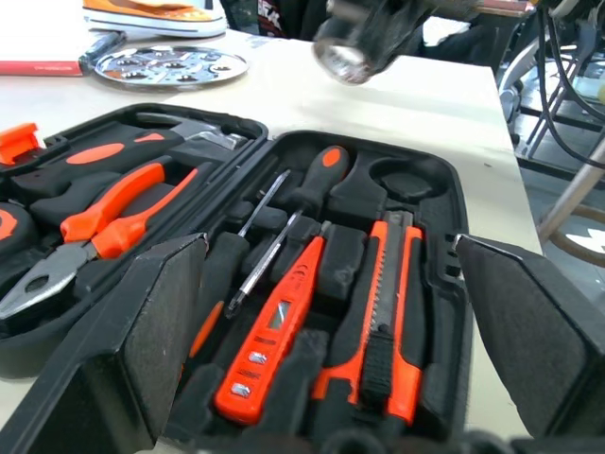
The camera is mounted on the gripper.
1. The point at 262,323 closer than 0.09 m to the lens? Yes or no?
no
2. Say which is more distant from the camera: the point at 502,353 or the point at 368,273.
I think the point at 368,273.
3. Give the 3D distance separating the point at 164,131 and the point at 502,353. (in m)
Around 0.288 m.
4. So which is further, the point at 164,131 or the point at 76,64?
The point at 76,64 is the farther one.
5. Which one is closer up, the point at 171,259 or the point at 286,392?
It looks like the point at 171,259 is nearer.
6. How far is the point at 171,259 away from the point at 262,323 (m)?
Roughly 0.088 m in a straight line.
